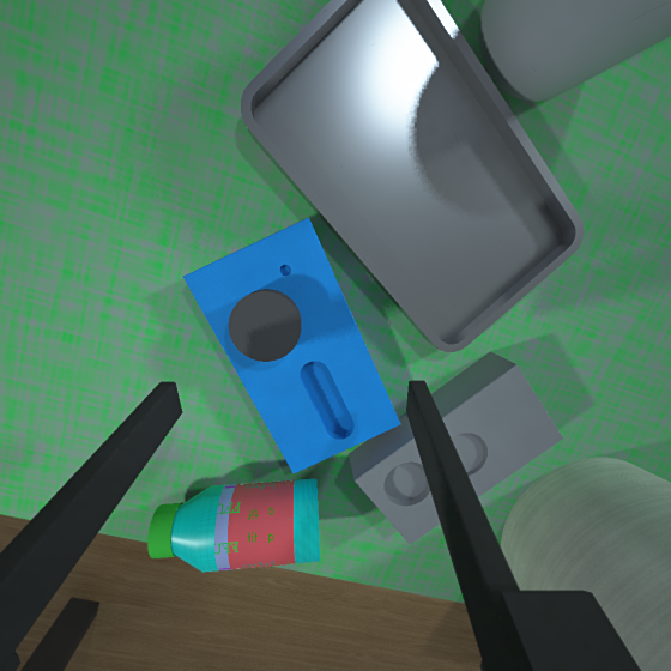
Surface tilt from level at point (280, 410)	0°
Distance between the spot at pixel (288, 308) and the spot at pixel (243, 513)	12.6 cm
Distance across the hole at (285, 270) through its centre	0.7 cm
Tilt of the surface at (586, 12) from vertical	4°
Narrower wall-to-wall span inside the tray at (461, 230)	10.5 cm
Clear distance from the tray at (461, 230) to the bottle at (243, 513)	11.8 cm
